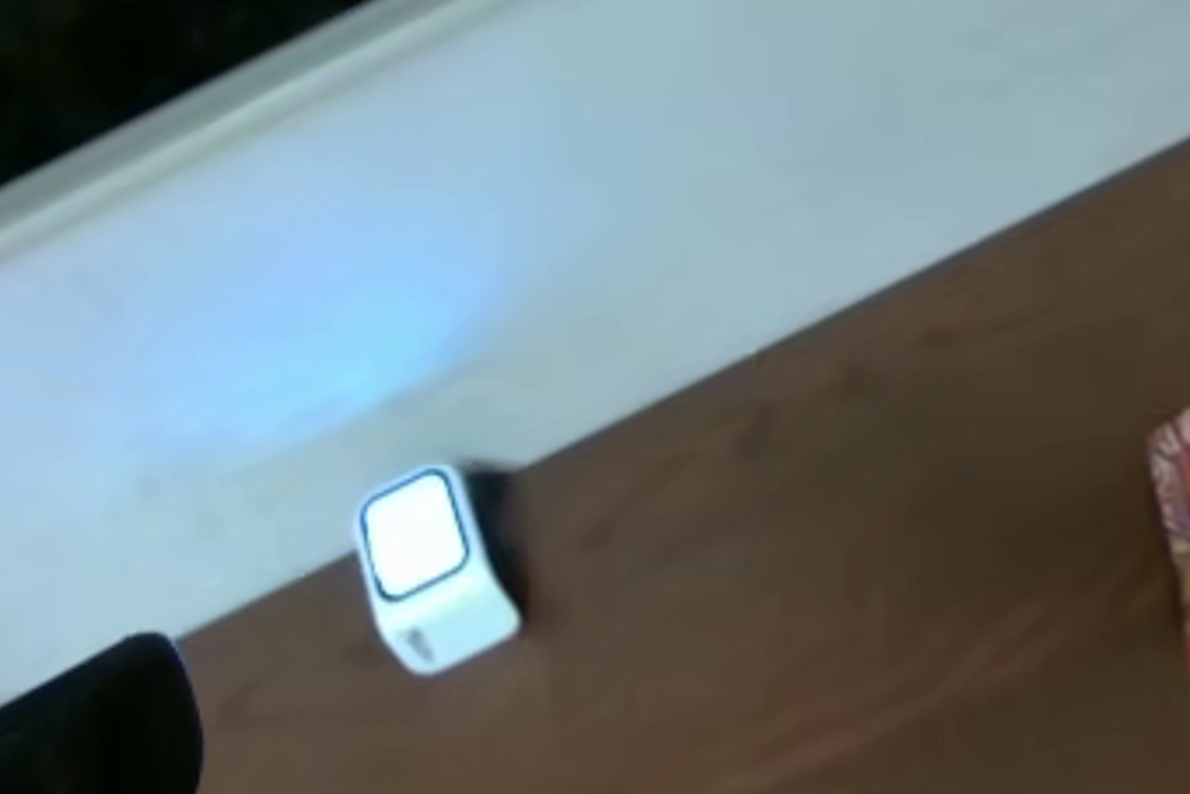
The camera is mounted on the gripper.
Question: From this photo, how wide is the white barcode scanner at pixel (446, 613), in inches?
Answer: 3.6 inches

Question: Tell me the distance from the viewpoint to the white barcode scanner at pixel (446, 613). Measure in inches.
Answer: 30.9 inches

